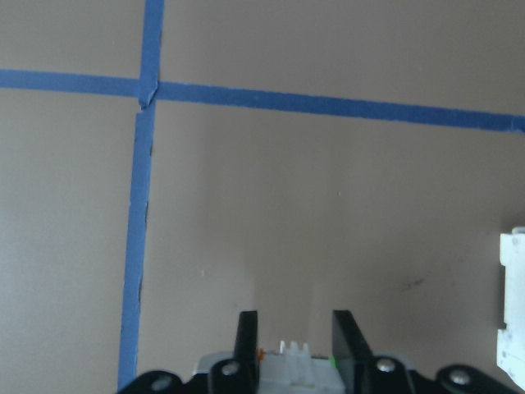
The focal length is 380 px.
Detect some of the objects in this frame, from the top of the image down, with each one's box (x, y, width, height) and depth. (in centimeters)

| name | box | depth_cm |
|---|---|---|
| blue tape | [117, 0, 47, 390] | 20.9 |
| blue tape | [0, 69, 138, 28] | 20.4 |
| blue tape | [157, 82, 368, 50] | 20.4 |
| white plastic object | [258, 341, 87, 53] | 13.5 |

